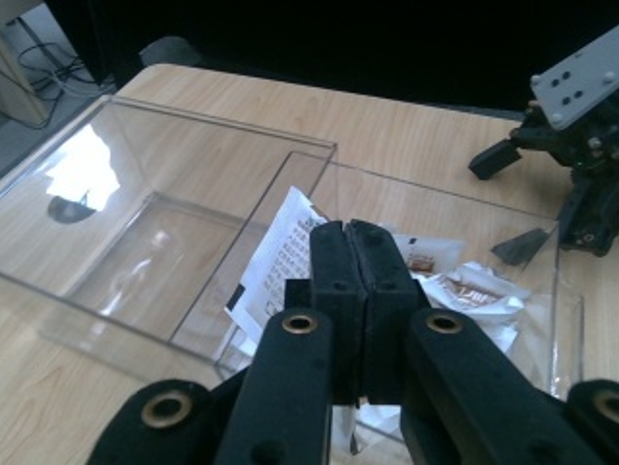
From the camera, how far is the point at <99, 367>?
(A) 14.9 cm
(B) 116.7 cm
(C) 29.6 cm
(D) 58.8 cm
C
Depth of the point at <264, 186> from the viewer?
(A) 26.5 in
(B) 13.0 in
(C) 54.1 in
B
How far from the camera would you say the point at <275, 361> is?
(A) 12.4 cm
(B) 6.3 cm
B
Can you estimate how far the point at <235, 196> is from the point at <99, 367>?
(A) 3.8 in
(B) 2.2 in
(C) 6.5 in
C
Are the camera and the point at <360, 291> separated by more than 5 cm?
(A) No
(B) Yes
B
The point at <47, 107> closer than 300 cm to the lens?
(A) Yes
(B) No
A
